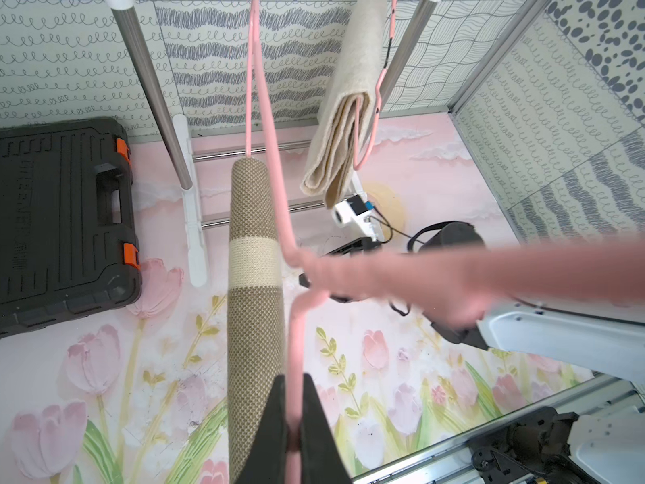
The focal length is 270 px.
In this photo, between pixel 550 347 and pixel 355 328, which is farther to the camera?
pixel 355 328

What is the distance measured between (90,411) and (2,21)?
0.566 m

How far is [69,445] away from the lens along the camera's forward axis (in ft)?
1.255

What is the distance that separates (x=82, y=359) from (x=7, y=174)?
34.2cm

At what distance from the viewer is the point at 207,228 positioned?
1.781ft

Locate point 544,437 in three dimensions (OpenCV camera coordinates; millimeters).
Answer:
(357, 297, 488)

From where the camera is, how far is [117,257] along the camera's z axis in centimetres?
42.2

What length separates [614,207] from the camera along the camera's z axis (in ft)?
2.022

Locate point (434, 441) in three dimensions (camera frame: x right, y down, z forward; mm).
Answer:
(196, 332, 513)

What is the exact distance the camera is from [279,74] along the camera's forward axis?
599mm

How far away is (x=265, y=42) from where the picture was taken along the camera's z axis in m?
0.527

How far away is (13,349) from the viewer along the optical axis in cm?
40.3

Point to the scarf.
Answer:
(254,293)

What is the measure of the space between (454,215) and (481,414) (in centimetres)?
40.4

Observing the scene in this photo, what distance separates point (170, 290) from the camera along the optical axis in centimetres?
49.5

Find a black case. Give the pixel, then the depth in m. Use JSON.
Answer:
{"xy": [32, 226], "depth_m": 0.406}

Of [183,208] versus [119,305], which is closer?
[119,305]

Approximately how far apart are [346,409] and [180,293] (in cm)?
36.7

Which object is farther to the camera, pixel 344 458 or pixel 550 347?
pixel 344 458
